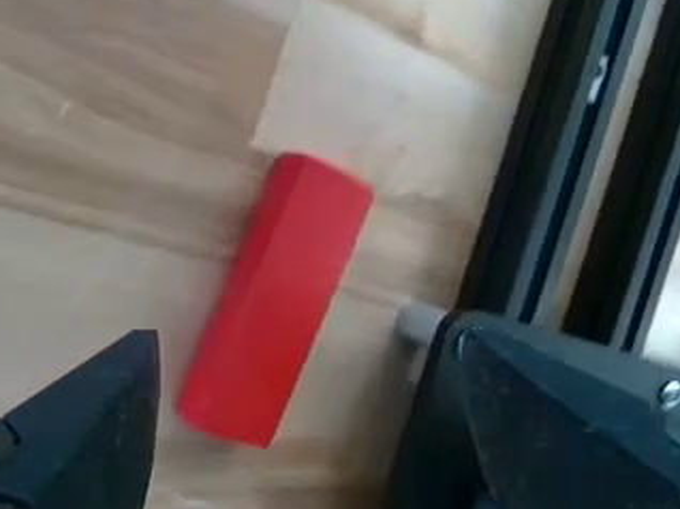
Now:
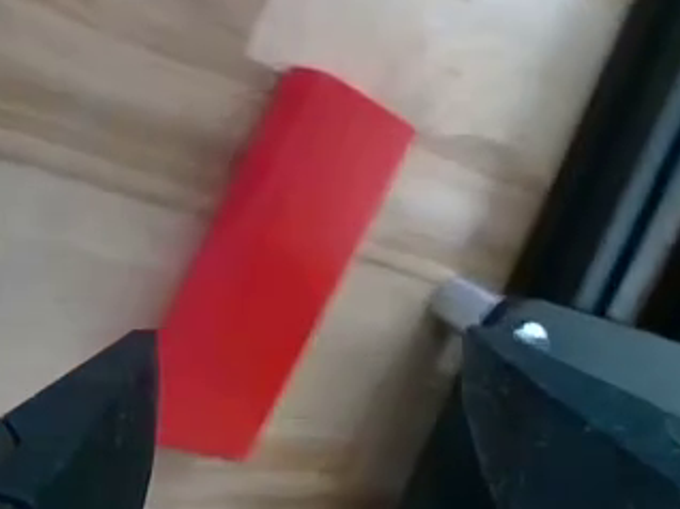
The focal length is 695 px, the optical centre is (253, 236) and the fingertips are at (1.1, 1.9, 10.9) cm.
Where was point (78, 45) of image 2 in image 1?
[138, 147]
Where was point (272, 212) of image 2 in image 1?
[276, 258]
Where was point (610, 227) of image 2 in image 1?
[524, 256]
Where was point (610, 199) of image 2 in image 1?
[522, 235]
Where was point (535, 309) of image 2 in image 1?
[475, 317]
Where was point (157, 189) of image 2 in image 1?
[192, 245]
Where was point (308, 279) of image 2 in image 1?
[305, 307]
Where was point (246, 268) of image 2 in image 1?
[262, 298]
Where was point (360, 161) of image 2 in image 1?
[337, 217]
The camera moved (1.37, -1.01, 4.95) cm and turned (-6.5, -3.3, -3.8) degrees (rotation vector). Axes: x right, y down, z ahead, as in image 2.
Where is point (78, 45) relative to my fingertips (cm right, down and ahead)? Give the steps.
Same point in image 1: (138, 147)
Lens distortion: small
With the camera's turn undone = (138, 147) rotated by (6.5, 3.3, 3.8) degrees = (186, 60)
Parallax in x = 186 − 78 = 108 px
Pixels from centre = 186 − 253 = -67 px
Depth = (focal length × move right − pixels from centre × move ahead) ÷ parallax = (695 × 1.37 − (-67) × 4.95) ÷ 108 = (952.15 − (-331.65)) ÷ 108 = 1283.8 ÷ 108 = 11.9 cm
Right of the camera = (x − centre x) × depth ÷ focal length = (78 − 253) × 11.9 ÷ 695 = -3.0 cm
Down from the camera = (y − centre y) × depth ÷ focal length = (45 − 236) × 11.9 ÷ 695 = -3.3 cm
Offset = (right, down, depth) − fingertips = (-3.0, -3.3, 11.9) − (1.1, 1.9, 10.9) = (-4.1, -5.2, 1.0) cm
Is that point where the fingertips would close? no
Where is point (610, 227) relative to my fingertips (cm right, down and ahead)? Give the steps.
Same point in image 1: (524, 256)
Lens distortion: small
With the camera's turn undone = (524, 256) rotated by (6.5, 3.3, 3.8) degrees = (572, 196)
Parallax in x = 572 − 610 = -38 px
Pixels from centre = 572 − 253 = 319 px
Depth = (focal length × move right − pixels from centre × move ahead) ÷ parallax = (695 × 1.37 − 319 × 4.95) ÷ (-38) = (952.15 − 1579.05) ÷ (-38) = -626.9 ÷ (-38) = 16.5 cm
Right of the camera = (x − centre x) × depth ÷ focal length = (610 − 253) × 16.5 ÷ 695 = 8.5 cm
Down from the camera = (y − centre y) × depth ÷ focal length = (227 − 236) × 16.5 ÷ 695 = -0.2 cm
Offset = (right, down, depth) − fingertips = (8.5, -0.2, 16.5) − (1.1, 1.9, 10.9) = (7.4, -2.1, 5.6) cm
Is that point where the fingertips would close? no
